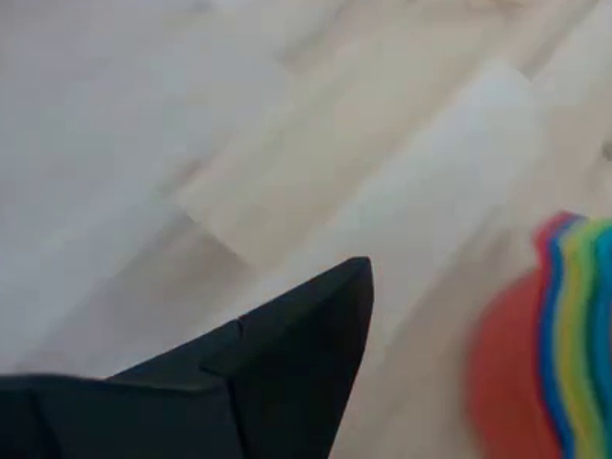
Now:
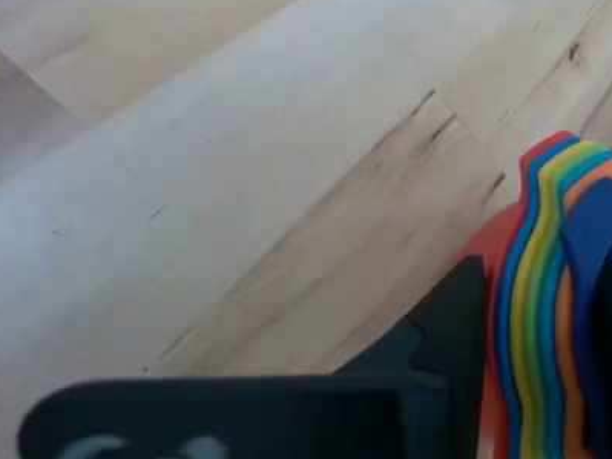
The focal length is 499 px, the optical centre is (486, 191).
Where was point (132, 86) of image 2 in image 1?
[286, 242]
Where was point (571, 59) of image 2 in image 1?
[607, 158]
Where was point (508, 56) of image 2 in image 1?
[552, 166]
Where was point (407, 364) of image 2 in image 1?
on the gripper
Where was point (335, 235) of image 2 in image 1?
[435, 333]
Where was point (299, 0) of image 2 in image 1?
[388, 158]
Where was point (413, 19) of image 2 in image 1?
[472, 153]
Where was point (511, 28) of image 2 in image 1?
[551, 143]
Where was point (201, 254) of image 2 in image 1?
hidden
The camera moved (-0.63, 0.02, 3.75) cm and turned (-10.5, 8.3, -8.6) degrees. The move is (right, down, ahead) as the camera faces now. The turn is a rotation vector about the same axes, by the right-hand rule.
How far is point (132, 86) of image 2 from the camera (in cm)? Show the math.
Same point in image 1: (286, 242)
Lens distortion: small
With the camera's turn undone = (286, 242) rotated by (10.5, -8.3, 8.6) degrees = (197, 112)
Parallax in x = 197 − 132 = 65 px
Pixels from centre = 197 − 486 = -289 px
Depth = (focal length × move right − pixels from centre × move ahead) ÷ parallax = (499 × (-0.63) − (-289) × 3.75) ÷ 65 = (-314.37 − (-1083.75)) ÷ 65 = 769.38 ÷ 65 = 11.8 cm
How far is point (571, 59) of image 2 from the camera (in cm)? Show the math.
Same point in image 1: (607, 158)
Lens distortion: small
With the camera's turn undone = (607, 158) rotated by (10.5, -8.3, 8.6) degrees = (545, 80)
Parallax in x = 545 − 571 = -26 px
Pixels from centre = 545 − 486 = 59 px
Depth = (focal length × move right − pixels from centre × move ahead) ÷ parallax = (499 × (-0.63) − 59 × 3.75) ÷ (-26) = (-314.37 − 221.25) ÷ (-26) = -535.62 ÷ (-26) = 20.6 cm
